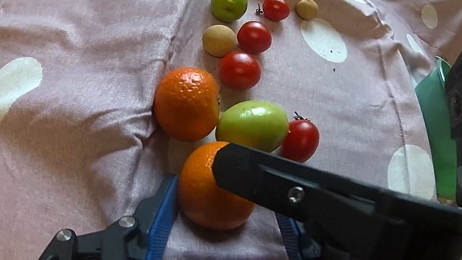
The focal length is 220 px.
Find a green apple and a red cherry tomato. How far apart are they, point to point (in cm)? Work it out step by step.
Green apple: at (229, 2), depth ~ 17.4 cm
Red cherry tomato: at (239, 68), depth ~ 15.2 cm
Difference across the image ~ 6.7 cm
Depth difference = 17.4 - 15.2 = 2.2 cm
Total distance = sqrt(difference across the image**2 + depth difference**2) = sqrt(6.7**2 + 2.2**2) = 7.1 cm
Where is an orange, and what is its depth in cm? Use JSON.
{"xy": [205, 203], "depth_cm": 9.3}
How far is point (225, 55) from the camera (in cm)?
17.0
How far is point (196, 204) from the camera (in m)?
0.095
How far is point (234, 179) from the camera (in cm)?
8.0
